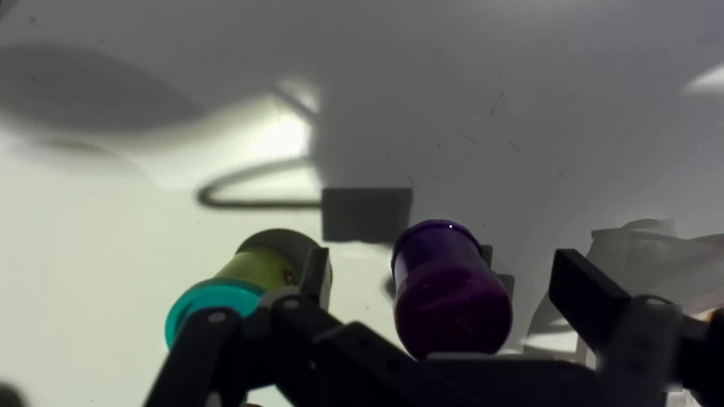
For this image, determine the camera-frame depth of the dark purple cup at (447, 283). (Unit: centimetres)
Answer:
Approximately 15.4 cm
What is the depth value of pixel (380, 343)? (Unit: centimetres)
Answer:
Approximately 9.2 cm
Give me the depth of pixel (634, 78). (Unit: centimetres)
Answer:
Approximately 18.0 cm
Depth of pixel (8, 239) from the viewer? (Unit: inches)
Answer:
Approximately 8.6 in
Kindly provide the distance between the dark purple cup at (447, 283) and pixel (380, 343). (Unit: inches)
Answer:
Approximately 2.7 in
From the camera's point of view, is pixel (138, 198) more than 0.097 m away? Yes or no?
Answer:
Yes
